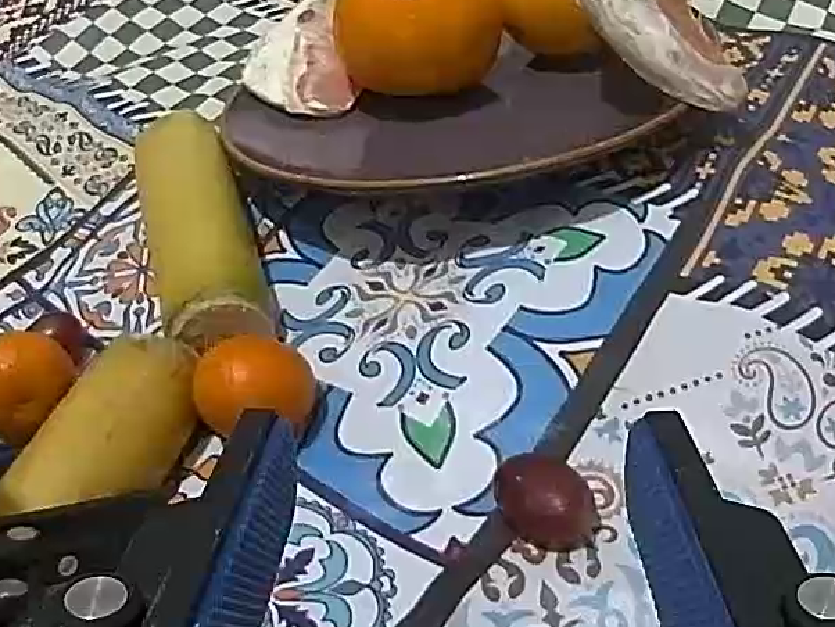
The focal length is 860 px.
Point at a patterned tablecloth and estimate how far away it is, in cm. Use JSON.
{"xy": [827, 211], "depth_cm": 25.0}
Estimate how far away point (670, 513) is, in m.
0.096
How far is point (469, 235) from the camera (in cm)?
27.6
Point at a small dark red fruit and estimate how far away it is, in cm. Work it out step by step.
Location: (545, 497)
Edges: (497, 503), (597, 503)
Span in the image = 597 - 497 = 100 px
Actual span ≈ 2.4 cm
Distance from the camera = focal length · actual span / span in the image = 860 · 2.4 / 100 = 20.6 cm
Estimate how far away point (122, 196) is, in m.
0.326
